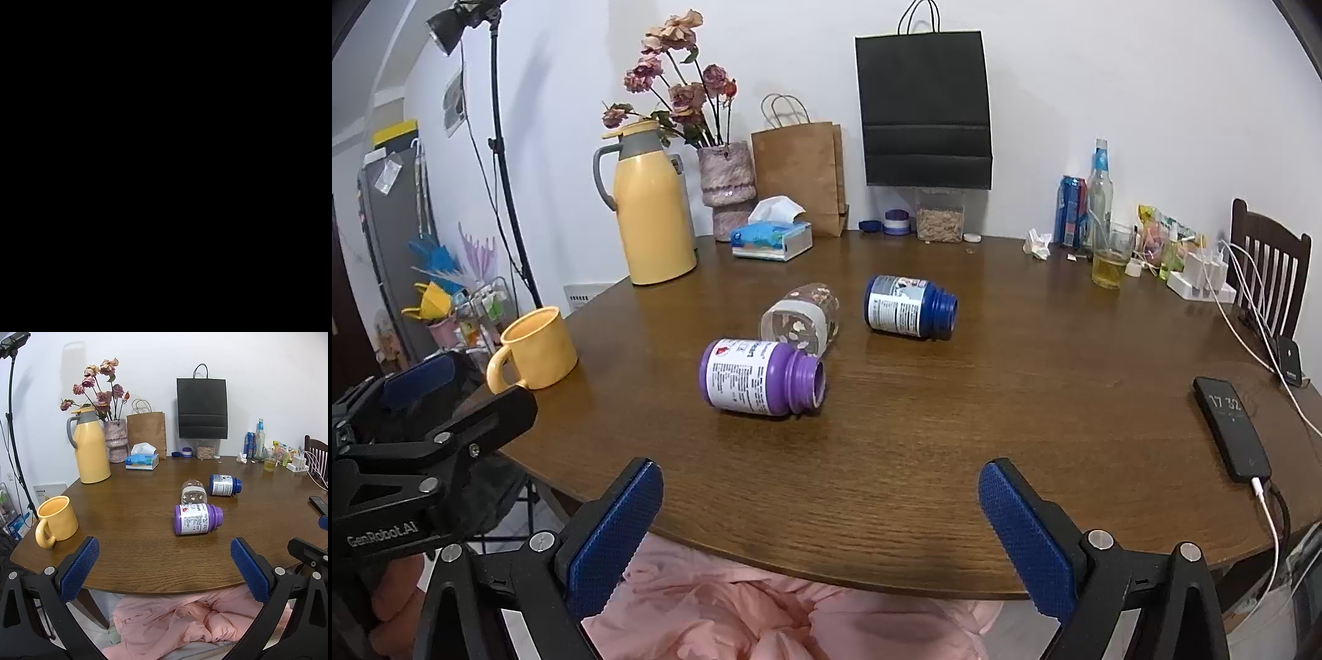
The distance from the camera to the white label at (x=196, y=518) is 11.7 inches.
The vector from the round brown wooden counter at (x=140, y=559) to the yellow ceramic mug at (x=56, y=520) has a length of 8.1 inches.
In this photo, of the dark blue pill bottle at (x=225, y=485) and the round brown wooden counter at (x=140, y=559), the one closer to the camera is the round brown wooden counter.
From where the picture was taken, point (x=264, y=444) is about 33.1 inches away.
In this photo, of the yellow ceramic mug at (x=56, y=520) and point (x=110, y=517), the more distant one is point (x=110, y=517).
